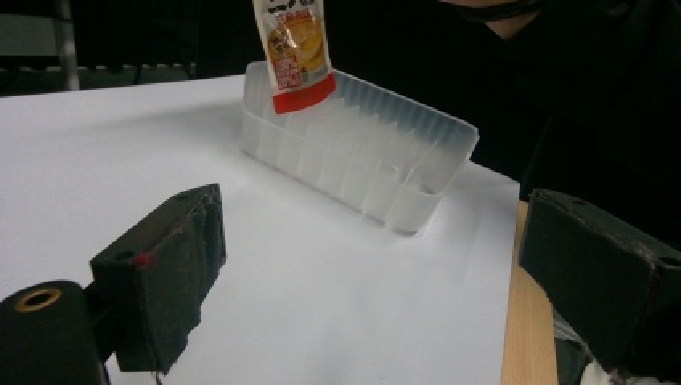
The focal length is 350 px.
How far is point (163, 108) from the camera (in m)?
0.421
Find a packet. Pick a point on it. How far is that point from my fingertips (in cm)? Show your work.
Where the fingertips would meet: at (370, 215), depth ≈ 11.4 cm
Packet: at (289, 20), depth ≈ 32.9 cm
Forward = object depth - fingertip depth = 32.9 - 11.4 = 21.5 cm
Right of the fingertips ≈ -5.8 cm
Down from the fingertips ≈ -17.1 cm
Distance = √(forward² + right² + down²) = √(21.5² + (-5.8)² + (-17.1)²) = 28.1 cm
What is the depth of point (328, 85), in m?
0.386
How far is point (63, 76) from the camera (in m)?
1.486
